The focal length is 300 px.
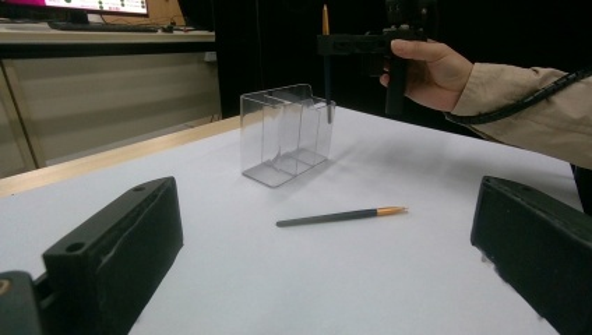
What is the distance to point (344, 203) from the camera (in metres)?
0.345

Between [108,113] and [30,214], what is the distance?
4.286 feet

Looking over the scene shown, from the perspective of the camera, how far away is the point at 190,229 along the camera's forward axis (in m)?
0.284

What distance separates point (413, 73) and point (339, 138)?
169 mm

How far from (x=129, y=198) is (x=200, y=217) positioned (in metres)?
0.240

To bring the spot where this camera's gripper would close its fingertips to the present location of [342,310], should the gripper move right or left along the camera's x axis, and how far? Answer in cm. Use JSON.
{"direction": "right", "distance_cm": 2.3}

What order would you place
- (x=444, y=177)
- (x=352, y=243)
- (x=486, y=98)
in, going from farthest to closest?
(x=444, y=177) > (x=486, y=98) > (x=352, y=243)

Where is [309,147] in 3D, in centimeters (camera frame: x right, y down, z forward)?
(1.7, -2.7, 39.5)

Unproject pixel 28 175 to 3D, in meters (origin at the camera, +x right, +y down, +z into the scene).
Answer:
(-0.345, 0.010, 0.387)

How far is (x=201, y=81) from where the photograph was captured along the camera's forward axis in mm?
1762

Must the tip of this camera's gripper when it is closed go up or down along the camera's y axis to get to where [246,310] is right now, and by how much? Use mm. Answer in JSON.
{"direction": "down", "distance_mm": 92}

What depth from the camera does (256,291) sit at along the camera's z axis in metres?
0.226

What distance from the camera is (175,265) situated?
242mm

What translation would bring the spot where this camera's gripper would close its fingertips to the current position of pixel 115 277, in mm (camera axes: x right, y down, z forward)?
(-46, 14, -54)

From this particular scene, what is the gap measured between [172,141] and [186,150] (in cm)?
9.8

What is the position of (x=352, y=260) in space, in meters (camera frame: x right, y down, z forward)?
(0.049, 0.080, 0.263)

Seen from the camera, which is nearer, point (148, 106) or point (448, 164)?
point (448, 164)

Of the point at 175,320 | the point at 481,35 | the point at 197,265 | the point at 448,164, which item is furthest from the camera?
the point at 481,35

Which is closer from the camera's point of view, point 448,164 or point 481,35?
point 448,164

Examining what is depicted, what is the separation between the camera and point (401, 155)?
48.3cm

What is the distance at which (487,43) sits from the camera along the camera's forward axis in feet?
2.714

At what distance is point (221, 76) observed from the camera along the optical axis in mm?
1406

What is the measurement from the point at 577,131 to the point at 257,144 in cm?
35.3

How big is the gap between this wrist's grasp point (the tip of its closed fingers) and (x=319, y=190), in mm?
255

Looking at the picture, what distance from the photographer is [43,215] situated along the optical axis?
285 mm

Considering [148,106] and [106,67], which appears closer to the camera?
[106,67]

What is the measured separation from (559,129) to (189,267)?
16.13 inches
